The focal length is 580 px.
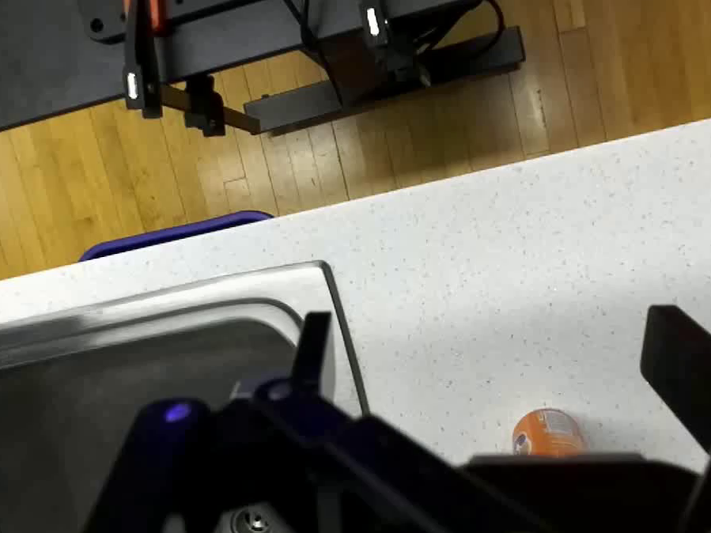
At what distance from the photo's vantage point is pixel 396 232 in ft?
1.620

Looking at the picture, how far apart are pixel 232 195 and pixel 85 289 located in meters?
0.853

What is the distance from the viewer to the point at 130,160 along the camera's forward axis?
1.443m

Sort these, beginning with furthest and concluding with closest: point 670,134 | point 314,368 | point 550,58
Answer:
point 550,58 → point 670,134 → point 314,368

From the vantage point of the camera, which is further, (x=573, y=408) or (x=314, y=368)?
(x=573, y=408)

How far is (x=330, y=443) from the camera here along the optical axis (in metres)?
0.093

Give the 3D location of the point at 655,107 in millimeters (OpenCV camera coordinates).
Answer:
(614, -326, 1167)

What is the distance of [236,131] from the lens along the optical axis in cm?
137.5

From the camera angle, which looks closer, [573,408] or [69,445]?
[573,408]

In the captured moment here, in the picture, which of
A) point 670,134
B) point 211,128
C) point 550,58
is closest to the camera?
point 670,134

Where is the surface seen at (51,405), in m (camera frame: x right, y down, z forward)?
(-0.345, 0.158, 0.675)

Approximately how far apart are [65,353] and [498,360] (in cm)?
42.1

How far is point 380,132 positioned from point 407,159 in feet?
0.285

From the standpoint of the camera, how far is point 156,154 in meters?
1.426

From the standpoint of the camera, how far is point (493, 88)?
1.236 m

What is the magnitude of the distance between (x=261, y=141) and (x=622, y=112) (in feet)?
2.602

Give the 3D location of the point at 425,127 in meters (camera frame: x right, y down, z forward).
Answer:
(0.156, -0.307, 1.279)

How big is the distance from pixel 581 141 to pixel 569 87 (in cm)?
11.6

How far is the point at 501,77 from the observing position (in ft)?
4.032

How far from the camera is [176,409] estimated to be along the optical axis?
0.109 metres

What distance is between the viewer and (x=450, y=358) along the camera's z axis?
497mm

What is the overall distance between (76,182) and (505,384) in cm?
132.5
